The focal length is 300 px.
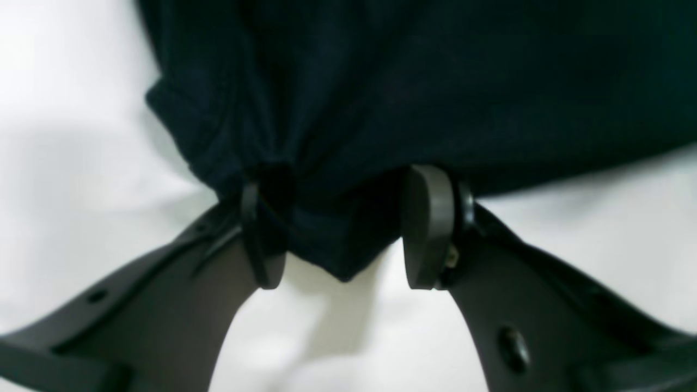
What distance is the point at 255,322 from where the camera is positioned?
135 millimetres

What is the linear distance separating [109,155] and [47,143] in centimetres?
2.2

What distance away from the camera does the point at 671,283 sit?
0.16 m

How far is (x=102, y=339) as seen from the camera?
0.161ft

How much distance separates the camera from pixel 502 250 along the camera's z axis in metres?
0.07

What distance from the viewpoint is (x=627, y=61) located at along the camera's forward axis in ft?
0.43

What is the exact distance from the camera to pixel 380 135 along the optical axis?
11.3 centimetres

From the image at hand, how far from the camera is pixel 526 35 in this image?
0.13 m

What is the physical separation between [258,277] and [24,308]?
11.8cm

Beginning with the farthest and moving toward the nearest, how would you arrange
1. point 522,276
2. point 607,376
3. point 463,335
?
1. point 463,335
2. point 522,276
3. point 607,376

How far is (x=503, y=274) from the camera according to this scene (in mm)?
72

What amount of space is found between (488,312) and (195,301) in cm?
7.4

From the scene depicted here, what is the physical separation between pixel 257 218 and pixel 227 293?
0.02 m

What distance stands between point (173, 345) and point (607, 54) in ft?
0.64

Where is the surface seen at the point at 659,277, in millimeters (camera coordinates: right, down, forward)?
(166, 43, 158)

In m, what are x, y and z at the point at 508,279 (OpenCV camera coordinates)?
(0.037, 0.019, 0.070)

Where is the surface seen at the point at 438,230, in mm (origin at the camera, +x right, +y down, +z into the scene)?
(24, 9, 83)

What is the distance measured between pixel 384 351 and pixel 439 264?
7.8 centimetres

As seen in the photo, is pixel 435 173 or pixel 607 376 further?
pixel 435 173

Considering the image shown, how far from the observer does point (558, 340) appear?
5.8 cm

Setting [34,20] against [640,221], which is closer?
[34,20]

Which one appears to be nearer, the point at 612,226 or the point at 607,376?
the point at 607,376

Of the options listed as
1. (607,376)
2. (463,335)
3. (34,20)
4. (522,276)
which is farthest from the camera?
(463,335)
